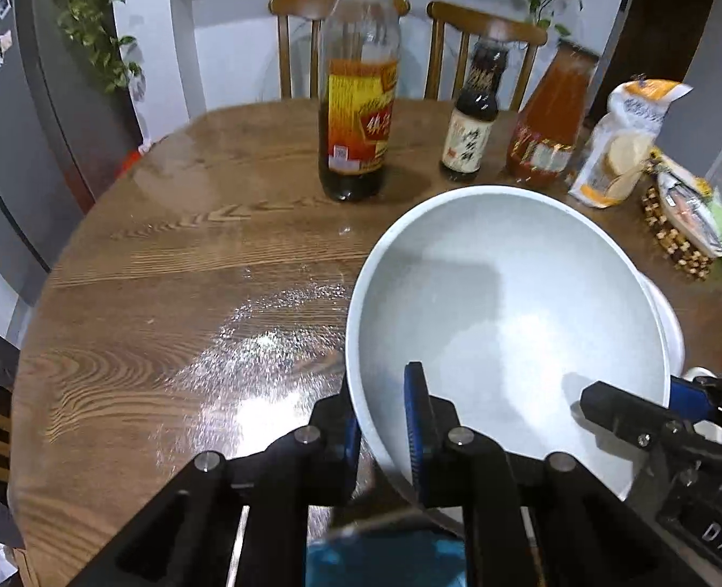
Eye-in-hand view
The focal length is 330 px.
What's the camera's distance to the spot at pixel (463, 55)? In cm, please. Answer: The depth is 86.6 cm.
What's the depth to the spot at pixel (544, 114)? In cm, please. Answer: It's about 26.4 cm away.
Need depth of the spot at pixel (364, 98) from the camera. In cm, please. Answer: Close to 21.0 cm.
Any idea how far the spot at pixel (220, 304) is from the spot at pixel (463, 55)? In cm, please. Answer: I get 112.7 cm.
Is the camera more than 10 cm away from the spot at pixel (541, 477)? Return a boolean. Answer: false
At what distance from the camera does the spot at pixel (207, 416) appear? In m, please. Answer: It's roughly 0.188 m from the lens.
